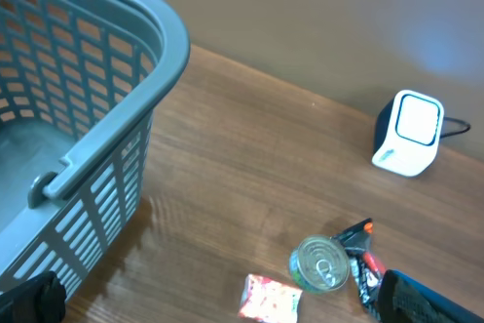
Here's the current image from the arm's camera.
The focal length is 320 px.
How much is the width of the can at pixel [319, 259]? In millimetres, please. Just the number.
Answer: 81
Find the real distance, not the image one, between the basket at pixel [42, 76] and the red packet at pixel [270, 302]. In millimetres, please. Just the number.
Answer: 386
